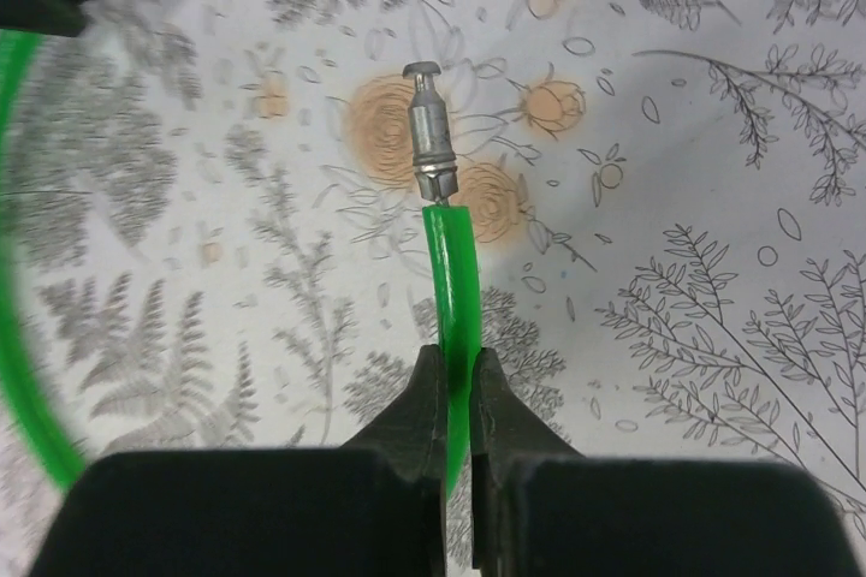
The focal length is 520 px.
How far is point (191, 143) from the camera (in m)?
0.207
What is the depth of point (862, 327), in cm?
16.0
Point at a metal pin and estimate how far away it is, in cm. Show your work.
Position in the image: (433, 161)
Opposite edges: (423, 61), (439, 203)
Size in pixels = sqrt((439 - 423)^2 + (203 - 61)^2) = 143 px
Physical size ≈ 3.8 cm
Distance = focal length * physical size / size in pixels = 520 * 3.8 / 143 = 13.8 cm
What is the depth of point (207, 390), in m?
0.225
